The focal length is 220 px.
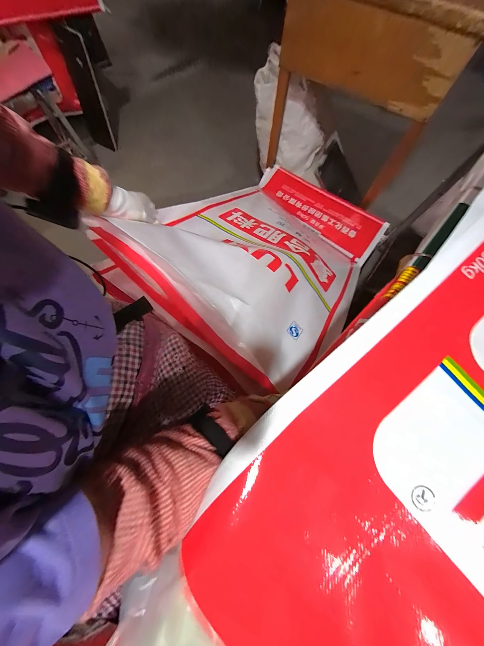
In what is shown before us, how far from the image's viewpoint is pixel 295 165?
3.417 feet

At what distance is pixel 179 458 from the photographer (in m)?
0.228

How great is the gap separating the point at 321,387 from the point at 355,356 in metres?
0.052

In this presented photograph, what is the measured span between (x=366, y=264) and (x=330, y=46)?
68.2 cm

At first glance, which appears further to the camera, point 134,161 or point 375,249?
point 134,161

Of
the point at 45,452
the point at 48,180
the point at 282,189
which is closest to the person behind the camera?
the point at 45,452

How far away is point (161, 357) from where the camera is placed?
0.349 meters

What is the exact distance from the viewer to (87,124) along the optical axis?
1408mm

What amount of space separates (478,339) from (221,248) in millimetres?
427

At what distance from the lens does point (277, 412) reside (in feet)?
0.754

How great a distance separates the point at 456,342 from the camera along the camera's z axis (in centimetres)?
24.2

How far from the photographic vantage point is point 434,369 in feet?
0.766

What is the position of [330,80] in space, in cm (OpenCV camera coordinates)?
(30.0, -81.9, 72.9)

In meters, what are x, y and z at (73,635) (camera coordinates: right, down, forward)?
(-0.461, 0.853, 0.589)

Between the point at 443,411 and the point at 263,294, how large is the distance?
12.30 inches

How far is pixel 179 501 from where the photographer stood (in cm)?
20.4

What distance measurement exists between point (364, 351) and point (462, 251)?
18.6cm

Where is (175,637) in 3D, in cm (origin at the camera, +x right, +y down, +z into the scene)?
(-5.4, 25.6, 17.6)

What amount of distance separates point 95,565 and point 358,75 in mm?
1193

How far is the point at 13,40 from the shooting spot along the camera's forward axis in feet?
3.286

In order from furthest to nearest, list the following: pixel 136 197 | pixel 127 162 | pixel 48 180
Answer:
1. pixel 127 162
2. pixel 136 197
3. pixel 48 180

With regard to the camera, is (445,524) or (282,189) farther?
(282,189)

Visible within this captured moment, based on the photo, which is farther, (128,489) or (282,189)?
(282,189)
